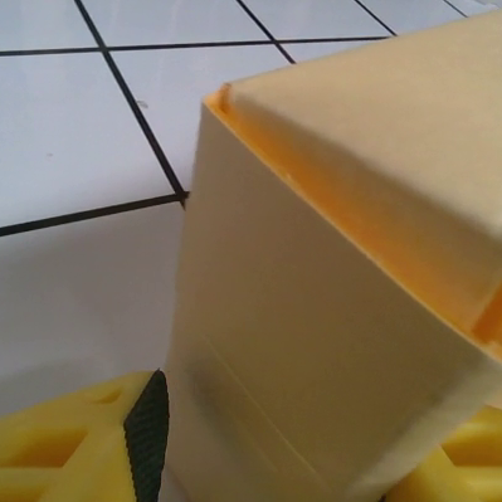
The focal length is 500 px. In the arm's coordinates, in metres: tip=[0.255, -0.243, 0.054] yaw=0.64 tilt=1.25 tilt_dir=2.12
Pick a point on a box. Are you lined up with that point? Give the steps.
Box: at (356, 225)
Where the gripper would land if it went straight down: (260, 395)
Offset right in the picture ~ -0.005 m (measured parallel to the ground, though from here the point appears right of the landing spot)
Offset up in the picture ~ -0.005 m (measured parallel to the ground, though from here the point appears above the landing spot)
Picture right, in the arm's axes = (cos(yaw), sin(yaw)) = (cos(0.64), sin(0.64)) = (0.802, 0.597)
Picture up, in the arm's axes = (-sin(yaw), cos(yaw)) = (-0.597, 0.802)
Move = offset right * picture right + offset up * picture up = -0.005 * (0.802, 0.597) + (-0.005) * (-0.597, 0.802) = (-0.001, -0.007) m
Target = tip + move = (0.255, -0.243) + (-0.001, -0.007) = (0.254, -0.250) m
Distance to move = sqrt((-0.001)**2 + (-0.007)**2) = 0.007 m
Lined up (within 0.02 m)? 0.007 < 0.02, so yes
